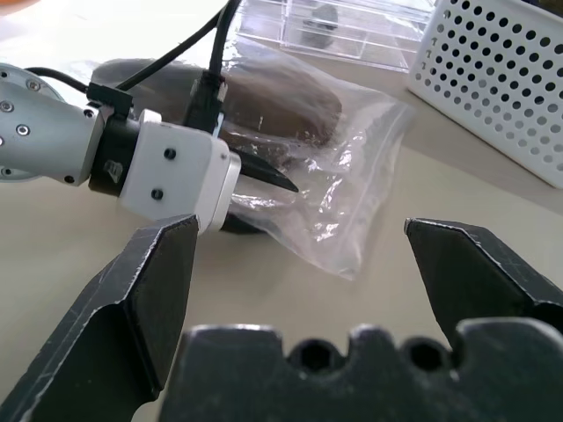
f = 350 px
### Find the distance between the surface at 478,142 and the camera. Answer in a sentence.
The camera sees the surface at 478,142 at a depth of 36.0 centimetres.

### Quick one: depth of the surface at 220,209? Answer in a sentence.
In this image, the depth of the surface at 220,209 is roughly 17.6 centimetres.

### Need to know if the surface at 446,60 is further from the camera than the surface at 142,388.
yes

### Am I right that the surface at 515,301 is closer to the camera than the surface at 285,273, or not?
yes

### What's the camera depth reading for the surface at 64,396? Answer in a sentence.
Looking through the camera, the surface at 64,396 is about 5.2 centimetres away.

